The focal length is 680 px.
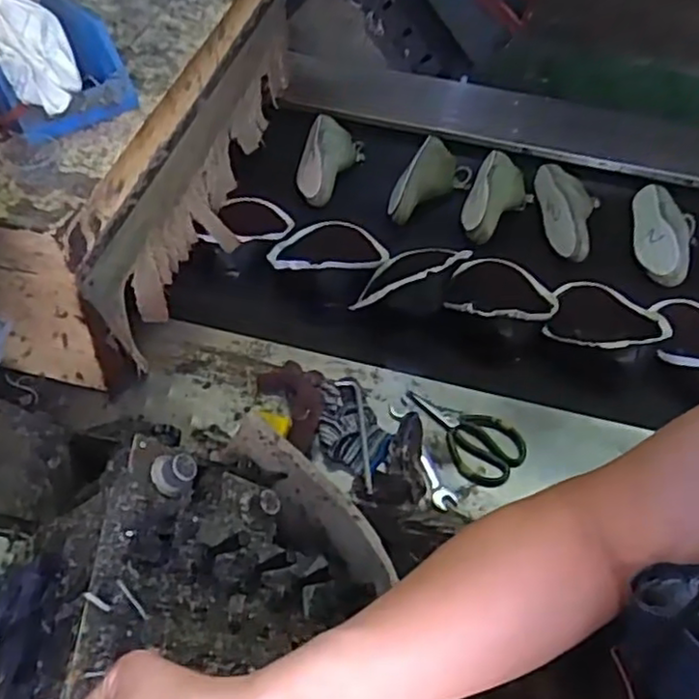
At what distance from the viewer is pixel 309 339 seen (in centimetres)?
105.2

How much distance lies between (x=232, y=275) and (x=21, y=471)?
43.1 centimetres

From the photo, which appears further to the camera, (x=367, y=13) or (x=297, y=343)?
(x=367, y=13)

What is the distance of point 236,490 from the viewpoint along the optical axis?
0.798m

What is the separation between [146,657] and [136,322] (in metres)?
0.729

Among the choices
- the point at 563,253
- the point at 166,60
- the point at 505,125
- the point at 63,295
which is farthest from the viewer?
the point at 505,125

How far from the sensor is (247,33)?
117.1cm

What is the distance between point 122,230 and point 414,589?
0.661 meters

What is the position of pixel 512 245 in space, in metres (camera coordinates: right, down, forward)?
(0.278, -0.178, 1.168)

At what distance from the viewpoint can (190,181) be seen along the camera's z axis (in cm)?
103.0

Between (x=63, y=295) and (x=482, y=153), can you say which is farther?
(x=482, y=153)

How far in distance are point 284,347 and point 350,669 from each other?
0.697 m

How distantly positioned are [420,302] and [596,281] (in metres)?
0.328

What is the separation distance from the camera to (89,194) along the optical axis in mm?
803

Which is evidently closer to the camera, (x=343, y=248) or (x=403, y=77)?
(x=343, y=248)

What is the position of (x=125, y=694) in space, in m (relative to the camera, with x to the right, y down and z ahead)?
(-0.112, 0.173, 0.342)

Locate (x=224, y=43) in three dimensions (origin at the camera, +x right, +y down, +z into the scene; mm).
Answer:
(-199, -487, 1087)

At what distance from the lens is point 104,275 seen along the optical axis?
85.7 cm

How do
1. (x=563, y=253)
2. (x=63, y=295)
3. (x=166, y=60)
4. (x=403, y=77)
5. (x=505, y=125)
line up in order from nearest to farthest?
(x=63, y=295), (x=166, y=60), (x=563, y=253), (x=505, y=125), (x=403, y=77)

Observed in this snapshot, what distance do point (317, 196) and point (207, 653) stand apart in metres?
0.841

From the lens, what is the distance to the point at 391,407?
965 millimetres

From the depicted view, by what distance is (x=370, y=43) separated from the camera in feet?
4.931

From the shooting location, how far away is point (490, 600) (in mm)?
397
